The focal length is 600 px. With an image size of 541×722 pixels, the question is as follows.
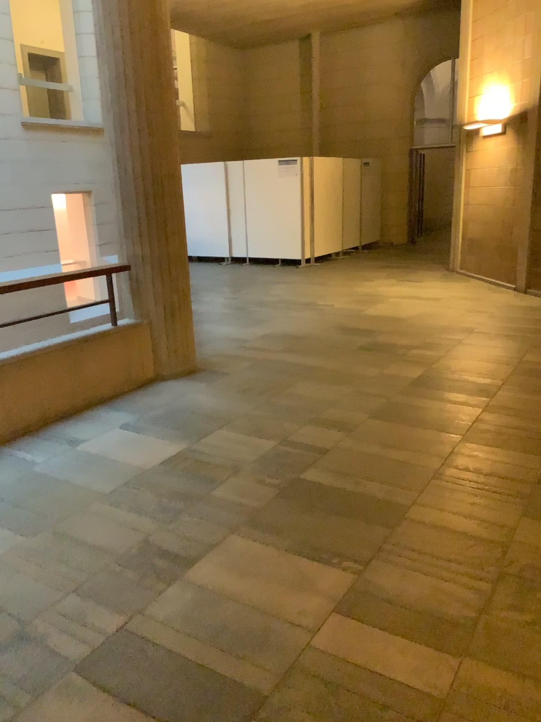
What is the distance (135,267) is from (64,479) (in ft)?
6.33

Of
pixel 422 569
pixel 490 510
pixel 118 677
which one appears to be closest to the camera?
pixel 118 677

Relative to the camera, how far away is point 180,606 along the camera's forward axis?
2.16 meters

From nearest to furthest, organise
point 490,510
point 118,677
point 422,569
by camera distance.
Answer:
point 118,677 < point 422,569 < point 490,510

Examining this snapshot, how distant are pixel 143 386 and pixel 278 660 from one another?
117 inches

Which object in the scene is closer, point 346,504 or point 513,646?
point 513,646

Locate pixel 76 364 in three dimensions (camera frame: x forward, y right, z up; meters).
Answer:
(4.13, -1.33, -0.07)

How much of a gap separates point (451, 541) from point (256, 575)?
822mm

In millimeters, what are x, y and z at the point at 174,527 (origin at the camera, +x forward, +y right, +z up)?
(2676, -422, -776)

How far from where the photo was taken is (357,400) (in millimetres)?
4145

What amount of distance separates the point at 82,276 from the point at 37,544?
212 cm

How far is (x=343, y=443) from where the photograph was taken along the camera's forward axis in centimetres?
350

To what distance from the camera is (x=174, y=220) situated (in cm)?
464

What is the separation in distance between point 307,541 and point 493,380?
2.51 meters

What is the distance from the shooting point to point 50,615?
2143mm

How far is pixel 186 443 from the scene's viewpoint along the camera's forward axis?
3590mm

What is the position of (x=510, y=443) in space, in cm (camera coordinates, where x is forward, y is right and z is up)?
(342, 137, -51)

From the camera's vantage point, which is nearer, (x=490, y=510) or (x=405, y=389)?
(x=490, y=510)

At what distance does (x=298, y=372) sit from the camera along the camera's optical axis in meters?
4.76

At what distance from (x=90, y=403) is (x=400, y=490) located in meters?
2.32

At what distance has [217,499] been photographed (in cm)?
292

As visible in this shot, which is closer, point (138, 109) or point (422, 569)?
point (422, 569)

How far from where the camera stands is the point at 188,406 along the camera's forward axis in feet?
13.7
